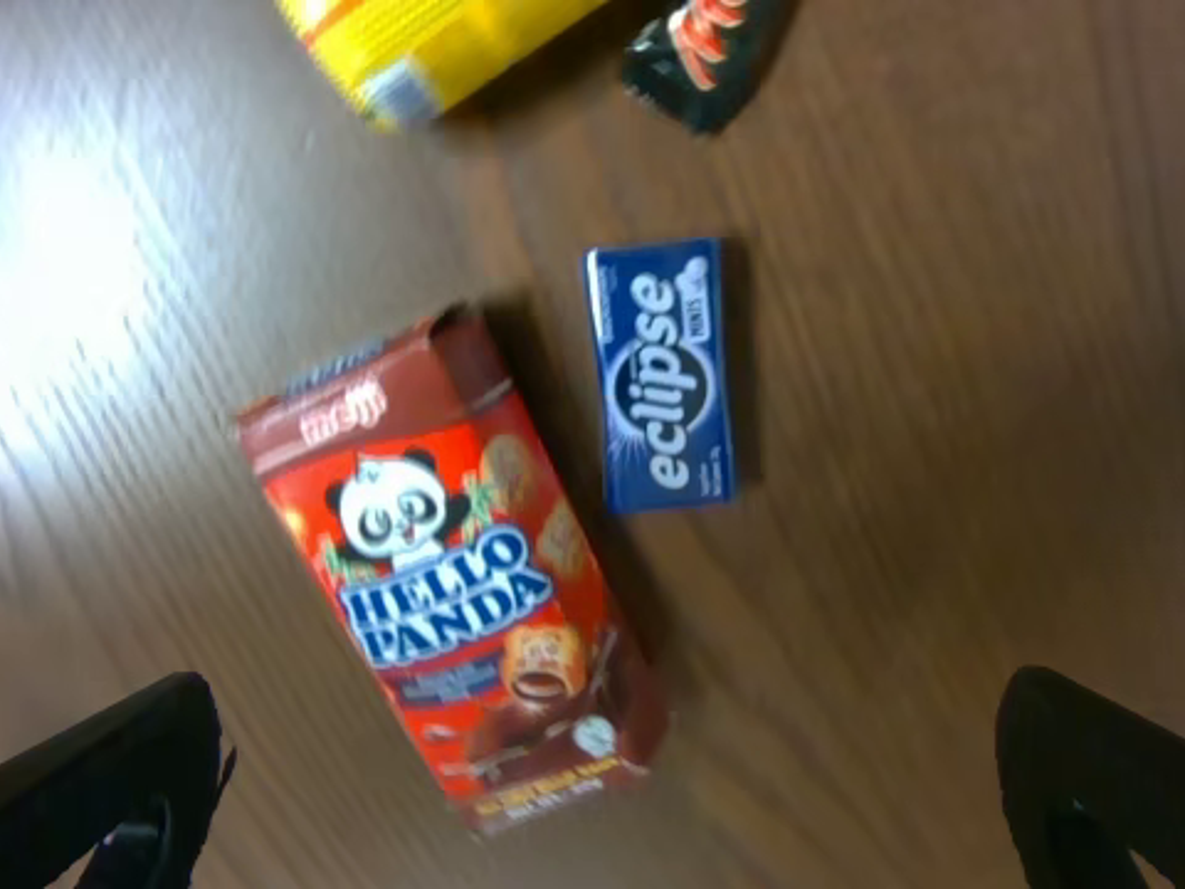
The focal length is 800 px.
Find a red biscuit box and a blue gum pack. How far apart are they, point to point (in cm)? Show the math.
Red biscuit box: pixel (453, 593), depth ≈ 22.0 cm
Blue gum pack: pixel (662, 371), depth ≈ 22.7 cm
Offset across the image ≈ 8.5 cm
Depth offset = 22.7 − 22.0 = 0.7 cm
Distance = √(offset across the image² + depth offset²) = √(8.5² + 0.7²) = 8.5 cm
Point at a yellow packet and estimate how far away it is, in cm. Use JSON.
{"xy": [453, 50], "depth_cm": 18.4}
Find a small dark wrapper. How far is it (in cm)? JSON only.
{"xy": [707, 45], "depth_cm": 21.2}
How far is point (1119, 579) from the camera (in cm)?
27.0
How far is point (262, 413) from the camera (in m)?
0.21
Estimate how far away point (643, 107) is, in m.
0.23
